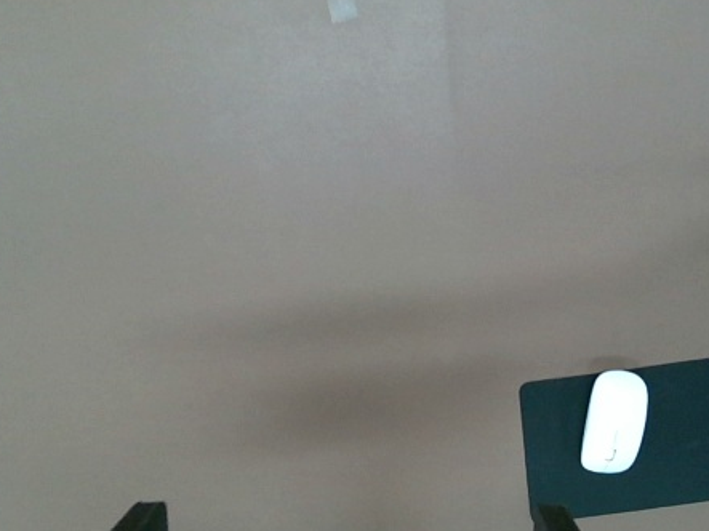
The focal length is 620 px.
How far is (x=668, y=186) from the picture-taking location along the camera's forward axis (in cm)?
58.0

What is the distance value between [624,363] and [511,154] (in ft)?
0.801

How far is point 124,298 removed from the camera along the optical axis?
0.623 metres

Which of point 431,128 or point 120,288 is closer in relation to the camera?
point 431,128

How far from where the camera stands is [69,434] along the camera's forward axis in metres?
0.654

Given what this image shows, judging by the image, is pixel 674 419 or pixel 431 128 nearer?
pixel 431 128

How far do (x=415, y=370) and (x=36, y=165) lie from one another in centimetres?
41.5

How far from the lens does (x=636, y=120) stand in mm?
571

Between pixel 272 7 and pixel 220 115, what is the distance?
4.27 inches

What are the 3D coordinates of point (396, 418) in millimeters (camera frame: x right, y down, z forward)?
(43, 158, 636)

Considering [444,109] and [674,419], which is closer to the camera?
[444,109]

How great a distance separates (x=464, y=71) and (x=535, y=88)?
0.068 meters

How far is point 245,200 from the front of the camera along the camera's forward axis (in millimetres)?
601

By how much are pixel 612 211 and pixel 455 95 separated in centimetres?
18.9

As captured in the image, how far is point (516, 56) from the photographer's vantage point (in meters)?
0.566

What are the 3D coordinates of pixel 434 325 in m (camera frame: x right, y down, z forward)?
(0.080, 0.060, 0.616)

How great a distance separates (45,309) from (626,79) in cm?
60.2

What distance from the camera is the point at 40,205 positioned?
61.0cm

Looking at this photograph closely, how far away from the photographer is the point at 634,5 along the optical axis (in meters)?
0.552

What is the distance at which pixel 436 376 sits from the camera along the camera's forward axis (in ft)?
2.052

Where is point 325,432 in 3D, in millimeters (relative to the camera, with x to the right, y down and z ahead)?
(-29, 174, 642)
